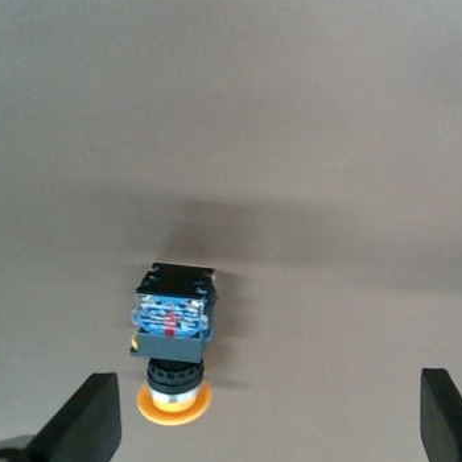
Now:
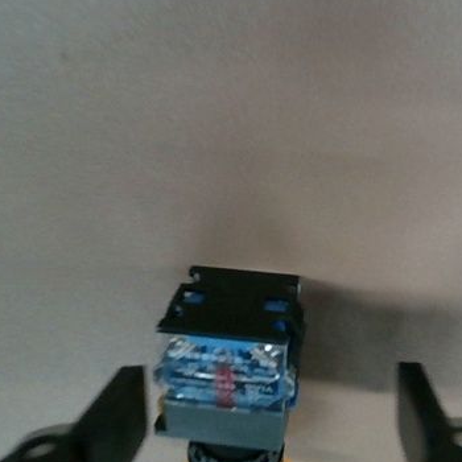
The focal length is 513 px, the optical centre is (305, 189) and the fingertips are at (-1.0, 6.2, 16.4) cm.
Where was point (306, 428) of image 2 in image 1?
[219, 364]
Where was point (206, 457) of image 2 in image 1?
[158, 369]
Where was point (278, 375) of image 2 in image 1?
[198, 317]
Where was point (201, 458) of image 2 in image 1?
[155, 370]
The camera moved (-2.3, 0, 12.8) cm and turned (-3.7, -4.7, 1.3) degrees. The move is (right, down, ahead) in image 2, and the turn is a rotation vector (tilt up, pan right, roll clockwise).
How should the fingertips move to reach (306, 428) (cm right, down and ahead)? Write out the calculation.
In image 1: (219, 364)
Lens distortion: small
Without the rotation = (219, 364) rotated by (3.7, 4.7, -1.3) degrees = (267, 328)
Parallax in y = 328 - 428 = -100 px
Pixels from centre = 328 - 189 = 139 px
Depth = (focal length * move down - pixels from centre * move ahead) / parallax = (513 * 0 - 139 * 12.8) / (-100) = (0 - 1779.2) / (-100) = -1779.2 / (-100) = 17.8 cm
Right of the camera = (x - centre x) * depth / focal length = (306 - 305) * 17.8 / 513 = 0.0 cm
Down from the camera = (y - centre y) * depth / focal length = (428 - 189) * 17.8 / 513 = 8.3 cm
Offset = (right, down, depth) - fingertips = (0.0, 8.3, 17.8) - (-1.0, 6.2, 16.4) = (1.0, 2.1, 1.4) cm
Between the fingers? no
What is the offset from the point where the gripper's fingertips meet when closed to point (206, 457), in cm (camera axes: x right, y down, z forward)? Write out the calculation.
In image 1: (158, 369)
Lens distortion: small
Without the rotation = (158, 369) rotated by (3.7, 4.7, -1.3) degrees = (209, 332)
Parallax in y = 332 - 457 = -125 px
Pixels from centre = 332 - 189 = 143 px
Depth = (focal length * move down - pixels from centre * move ahead) / parallax = (513 * 0 - 143 * 12.8) / (-125) = (0 - 1830.4) / (-125) = -1830.4 / (-125) = 14.6 cm
Right of the camera = (x - centre x) * depth / focal length = (206 - 305) * 14.6 / 513 = -2.8 cm
Down from the camera = (y - centre y) * depth / focal length = (457 - 189) * 14.6 / 513 = 7.6 cm
Offset = (right, down, depth) - fingertips = (-2.8, 7.6, 14.6) - (-1.0, 6.2, 16.4) = (-1.8, 1.4, -1.8) cm
Between the fingers? maybe
